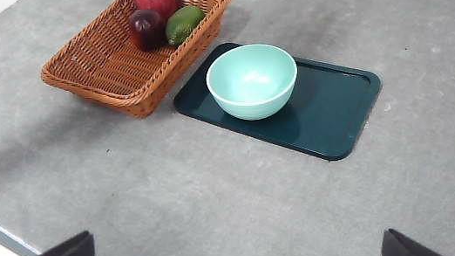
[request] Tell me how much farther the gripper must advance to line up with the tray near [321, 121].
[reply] Approximately 39.8 centimeters.
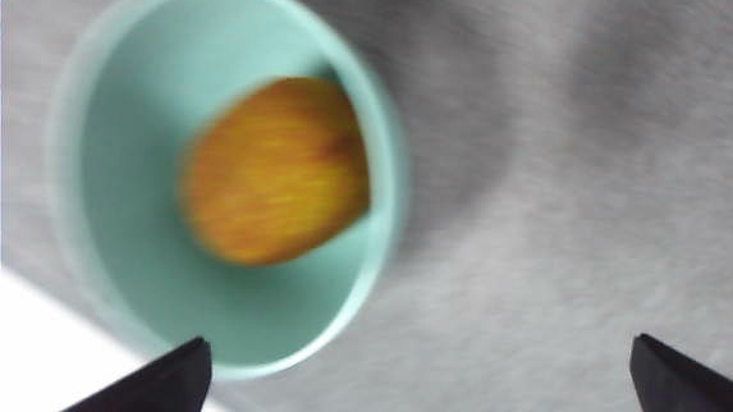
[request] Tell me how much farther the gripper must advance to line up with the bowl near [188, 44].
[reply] Approximately 10.3 centimeters.
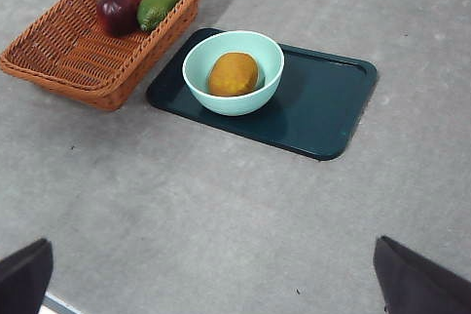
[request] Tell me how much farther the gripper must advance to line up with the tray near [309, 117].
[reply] Approximately 39.6 centimeters.
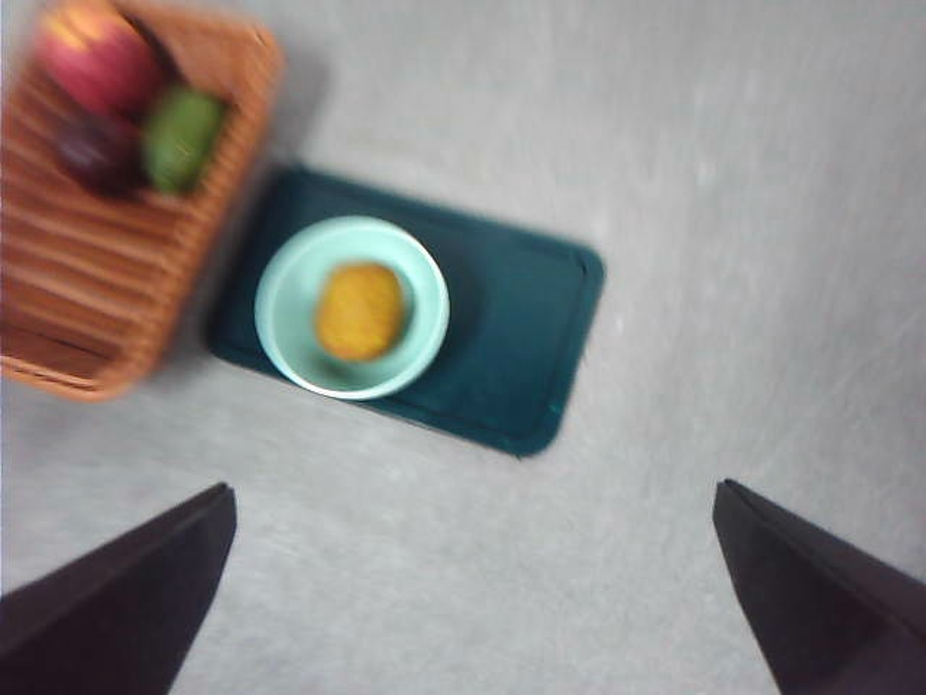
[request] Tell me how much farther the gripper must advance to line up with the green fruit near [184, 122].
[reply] Approximately 38.7 centimeters.
